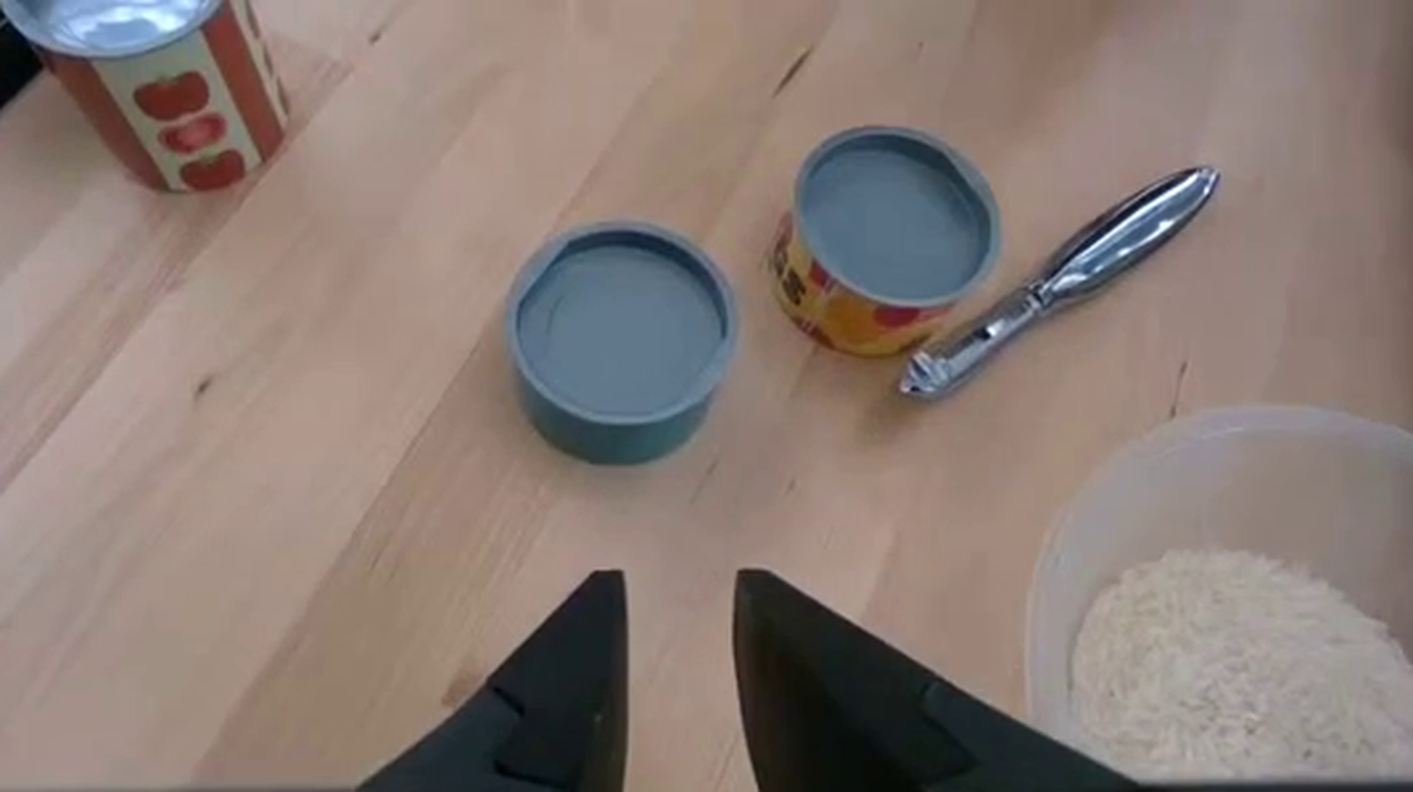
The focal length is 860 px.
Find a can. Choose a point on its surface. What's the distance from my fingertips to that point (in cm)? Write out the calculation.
Where the fingertips would meet: pixel (688, 619), depth ≈ 10.9 cm
Can: pixel (888, 238), depth ≈ 25.8 cm
Ahead = object depth - fingertip depth = 25.8 - 10.9 = 14.9 cm
Right of the fingertips ≈ 7.5 cm
Down from the fingertips ≈ -8.9 cm
Distance = √(ahead² + right² + down²) = √(14.9² + 7.5² + (-8.9)²) = 18.9 cm
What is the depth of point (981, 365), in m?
0.269
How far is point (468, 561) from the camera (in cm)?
24.7
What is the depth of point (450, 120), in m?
0.298
